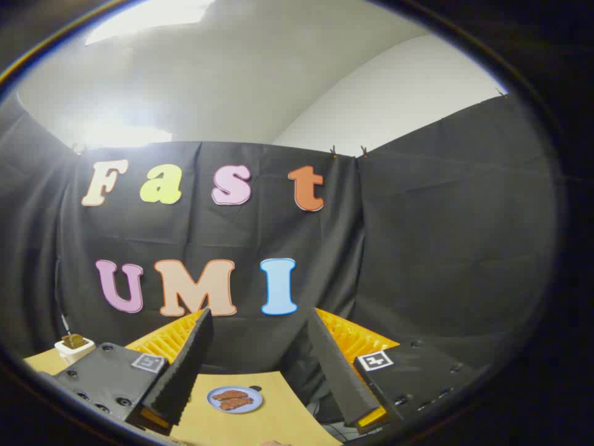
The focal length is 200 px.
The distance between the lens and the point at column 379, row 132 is 1155 millimetres.
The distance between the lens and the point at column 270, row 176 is 1050 millimetres.
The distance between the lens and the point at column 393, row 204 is 927 millimetres.
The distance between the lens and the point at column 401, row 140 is 914 millimetres.
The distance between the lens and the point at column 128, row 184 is 783 millimetres.
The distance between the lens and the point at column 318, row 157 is 1199 millimetres.
